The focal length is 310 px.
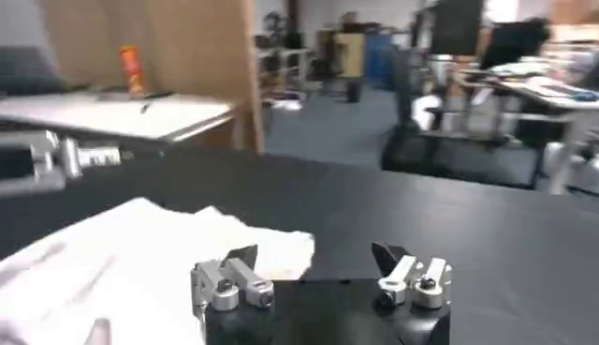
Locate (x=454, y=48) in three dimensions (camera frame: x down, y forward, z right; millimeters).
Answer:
(-860, 2032, 1027)

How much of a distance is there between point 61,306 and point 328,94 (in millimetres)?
6168

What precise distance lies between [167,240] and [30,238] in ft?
0.699

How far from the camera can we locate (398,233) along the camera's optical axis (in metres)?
0.417

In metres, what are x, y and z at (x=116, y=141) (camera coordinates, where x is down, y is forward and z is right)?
(-0.091, 0.779, -0.477)

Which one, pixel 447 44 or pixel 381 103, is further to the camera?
pixel 381 103

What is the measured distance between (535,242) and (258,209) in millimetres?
386

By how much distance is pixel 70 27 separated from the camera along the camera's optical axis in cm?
184.0

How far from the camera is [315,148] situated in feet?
10.968

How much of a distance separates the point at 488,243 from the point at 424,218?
87mm

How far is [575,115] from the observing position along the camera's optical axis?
1.195 m

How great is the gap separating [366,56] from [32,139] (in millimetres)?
7473

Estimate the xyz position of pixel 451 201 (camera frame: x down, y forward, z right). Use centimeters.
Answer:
(4.0, 49.8, 24.6)

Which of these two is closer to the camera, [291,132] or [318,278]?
[318,278]

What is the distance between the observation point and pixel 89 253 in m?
0.343

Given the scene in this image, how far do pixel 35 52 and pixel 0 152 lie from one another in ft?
5.050

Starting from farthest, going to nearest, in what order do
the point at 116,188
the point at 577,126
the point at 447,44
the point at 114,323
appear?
the point at 447,44, the point at 577,126, the point at 116,188, the point at 114,323

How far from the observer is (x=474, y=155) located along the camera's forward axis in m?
1.662

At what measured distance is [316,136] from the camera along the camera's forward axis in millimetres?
3723

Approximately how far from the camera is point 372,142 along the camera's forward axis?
3510 mm

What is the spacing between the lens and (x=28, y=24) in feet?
9.180

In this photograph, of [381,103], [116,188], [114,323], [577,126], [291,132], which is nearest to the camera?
[114,323]

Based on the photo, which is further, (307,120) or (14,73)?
(307,120)
